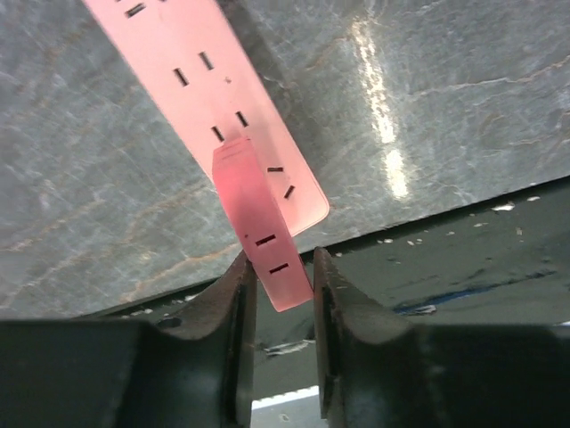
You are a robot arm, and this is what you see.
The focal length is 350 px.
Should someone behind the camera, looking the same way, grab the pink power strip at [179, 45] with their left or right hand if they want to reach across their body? right
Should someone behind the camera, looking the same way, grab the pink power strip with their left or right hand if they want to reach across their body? right
